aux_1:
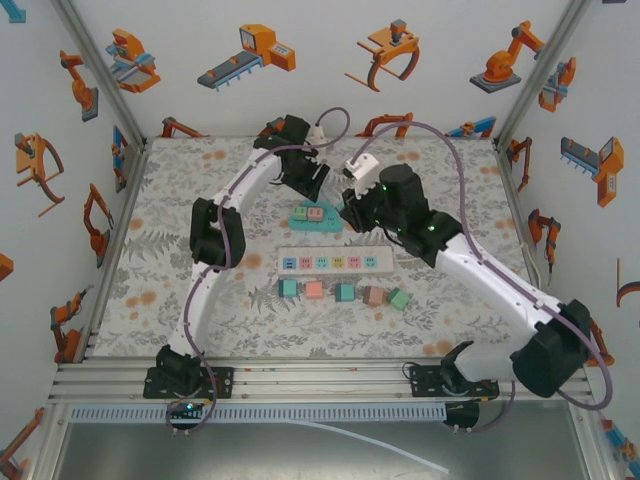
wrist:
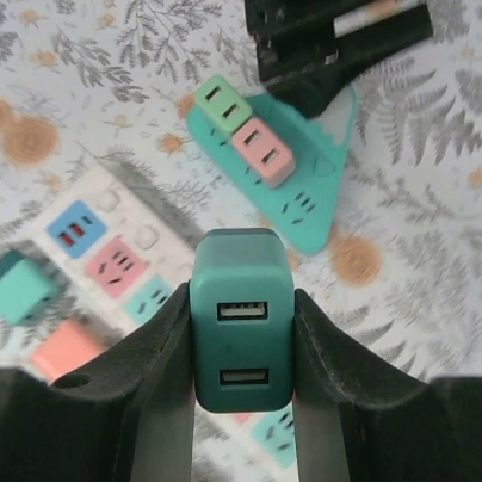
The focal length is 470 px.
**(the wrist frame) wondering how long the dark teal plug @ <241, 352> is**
5.0 centimetres

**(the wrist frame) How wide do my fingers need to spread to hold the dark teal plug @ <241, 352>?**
2.5 centimetres

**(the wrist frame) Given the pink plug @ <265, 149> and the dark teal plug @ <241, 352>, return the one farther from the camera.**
the pink plug

